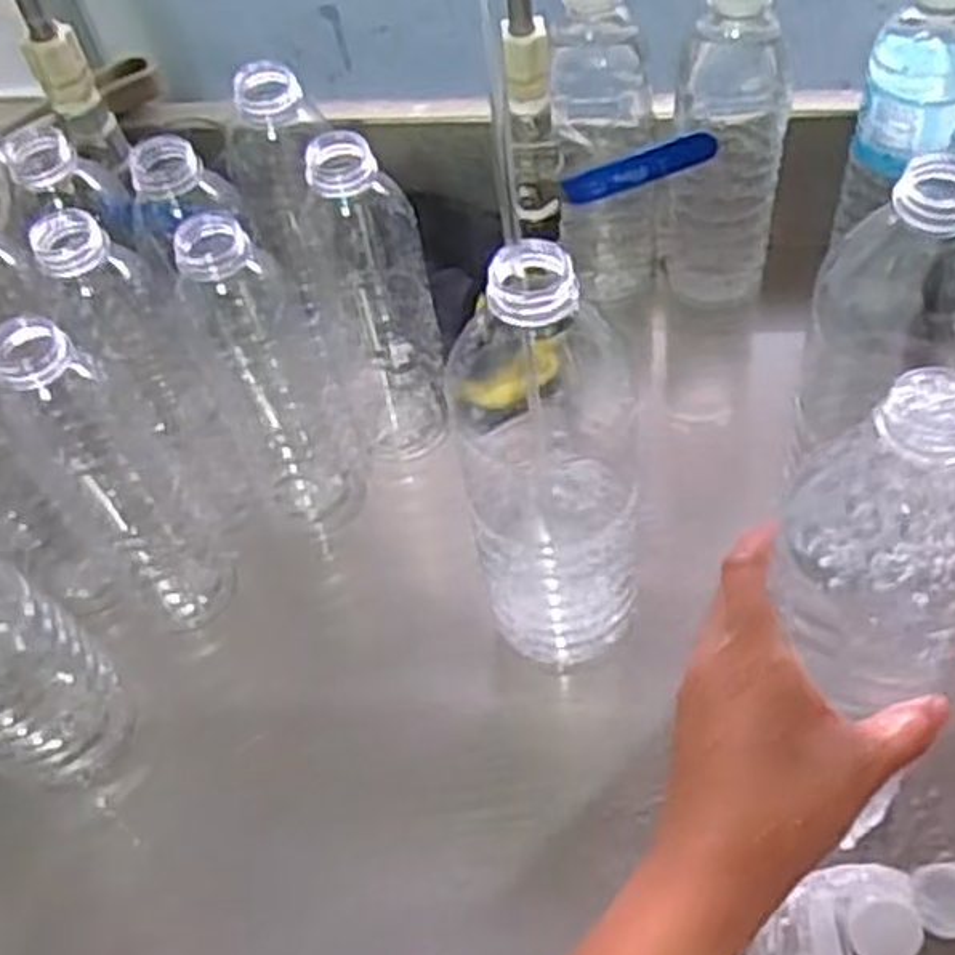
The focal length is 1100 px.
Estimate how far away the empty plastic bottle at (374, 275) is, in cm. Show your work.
Edge pixels: (334, 130), (416, 458)
Actual span ≈ 18.3 cm
Span in pixels = √((416 - 334)² + (458 - 130)²) = 338 px
Distance = focal length · actual span / span in pixels = 1100 · 18.3 / 338 = 59.6 cm
